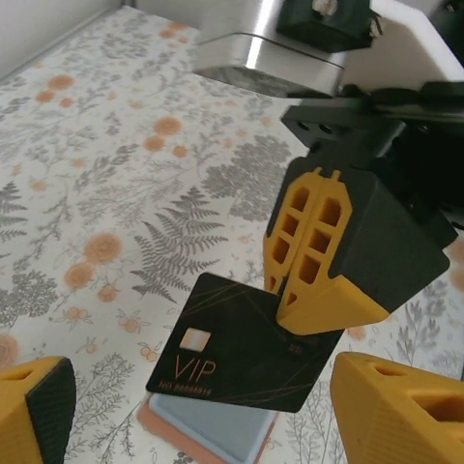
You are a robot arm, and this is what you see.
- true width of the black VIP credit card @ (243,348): 5.3 cm
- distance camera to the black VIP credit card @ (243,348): 15.9 cm
